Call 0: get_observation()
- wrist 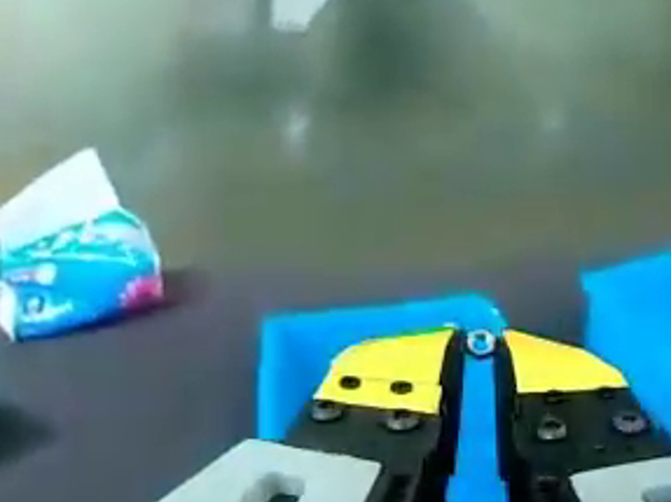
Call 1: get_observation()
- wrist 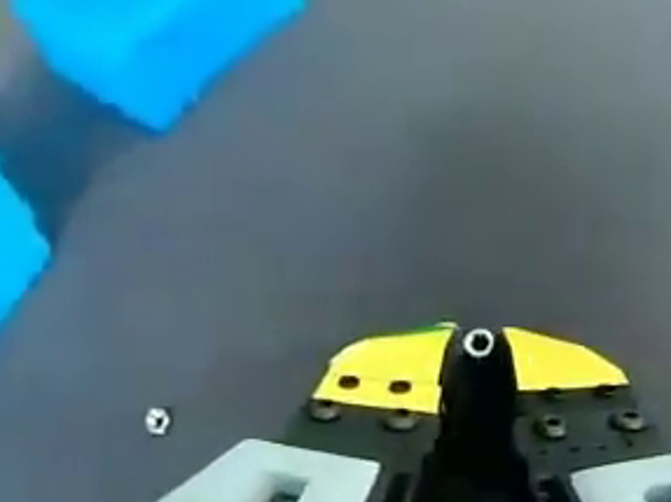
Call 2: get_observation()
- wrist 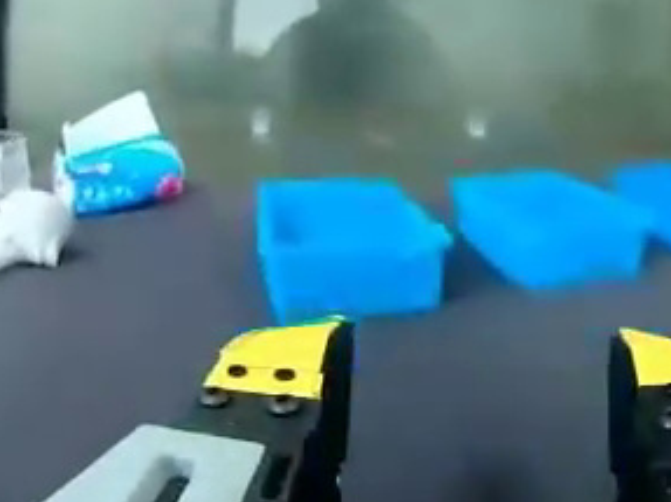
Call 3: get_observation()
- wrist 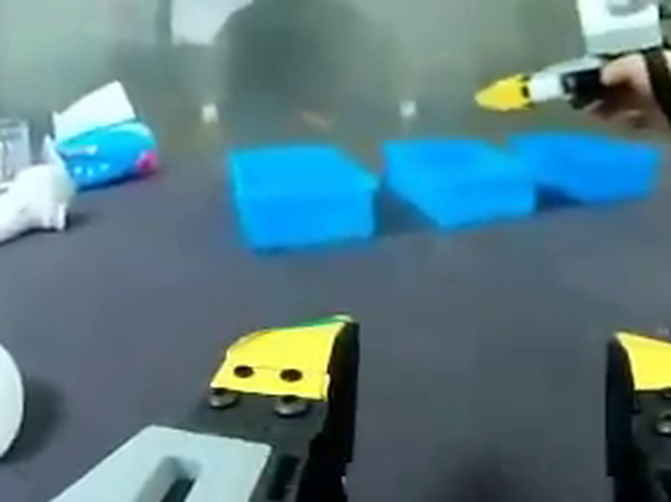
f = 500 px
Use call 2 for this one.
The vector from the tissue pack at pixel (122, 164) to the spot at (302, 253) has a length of 290 mm.
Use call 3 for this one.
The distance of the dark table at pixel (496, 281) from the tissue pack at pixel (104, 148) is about 471 mm.
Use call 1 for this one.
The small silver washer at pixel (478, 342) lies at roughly 121 mm from the camera.
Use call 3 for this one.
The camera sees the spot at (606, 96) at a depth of 357 mm.
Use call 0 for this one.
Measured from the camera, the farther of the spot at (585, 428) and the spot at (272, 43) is the spot at (272, 43).
